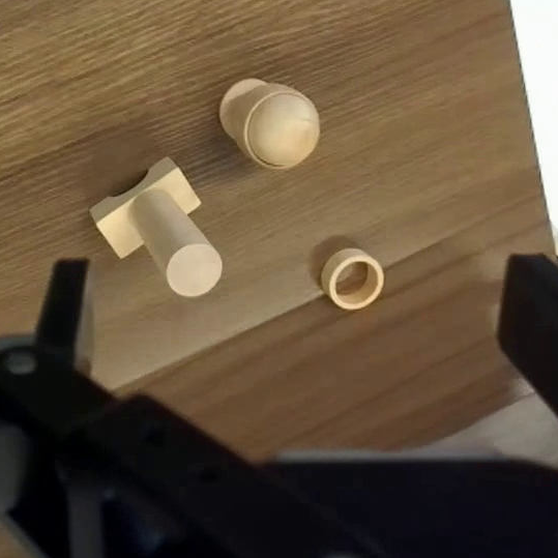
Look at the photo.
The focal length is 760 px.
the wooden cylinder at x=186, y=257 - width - 2.9 centimeters
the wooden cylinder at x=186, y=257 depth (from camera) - 38.9 centimeters
